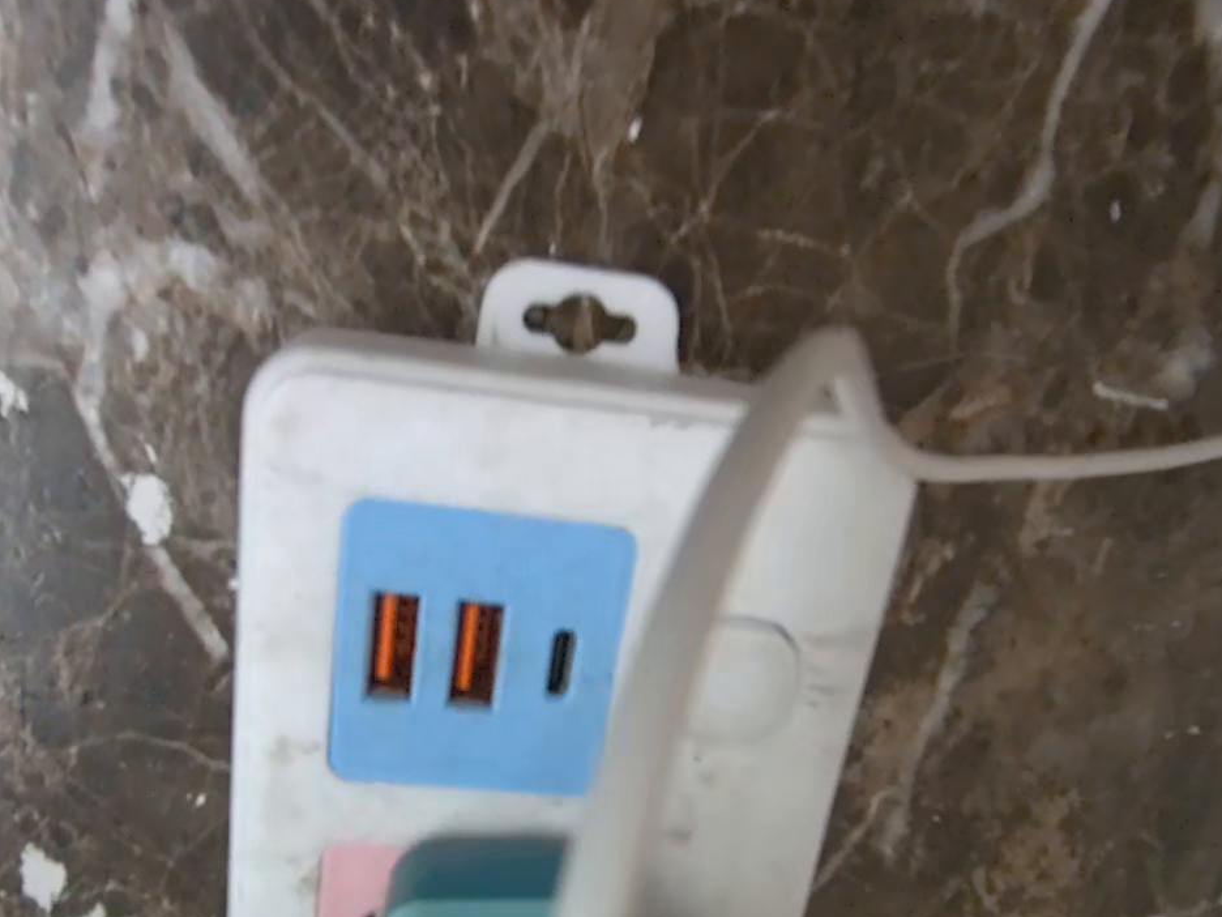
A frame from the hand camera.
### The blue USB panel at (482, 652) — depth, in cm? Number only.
10.7

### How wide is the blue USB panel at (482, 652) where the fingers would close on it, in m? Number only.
0.034

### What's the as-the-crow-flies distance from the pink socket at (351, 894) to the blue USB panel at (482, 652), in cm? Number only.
3.5

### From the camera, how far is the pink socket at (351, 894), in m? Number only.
0.113

